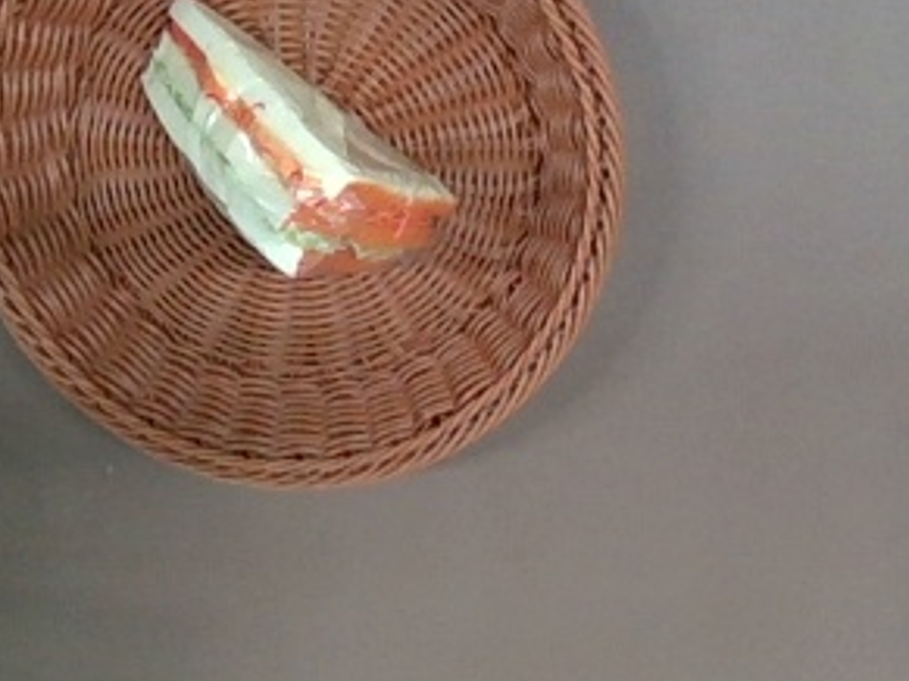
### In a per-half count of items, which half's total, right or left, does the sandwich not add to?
right

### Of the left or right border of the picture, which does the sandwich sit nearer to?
left

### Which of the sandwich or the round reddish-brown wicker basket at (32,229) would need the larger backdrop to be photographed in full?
the round reddish-brown wicker basket

